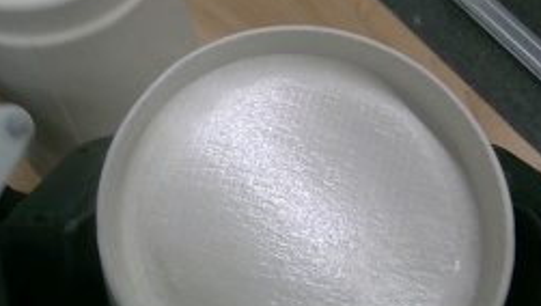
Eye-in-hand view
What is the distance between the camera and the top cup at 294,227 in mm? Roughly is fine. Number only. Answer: 75
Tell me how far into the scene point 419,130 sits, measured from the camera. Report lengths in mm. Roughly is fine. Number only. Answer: 82
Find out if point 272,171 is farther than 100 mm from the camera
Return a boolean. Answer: false
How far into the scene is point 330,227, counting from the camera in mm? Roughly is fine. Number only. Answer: 75
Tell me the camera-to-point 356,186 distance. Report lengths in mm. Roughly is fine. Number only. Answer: 78
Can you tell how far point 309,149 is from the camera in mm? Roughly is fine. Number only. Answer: 79
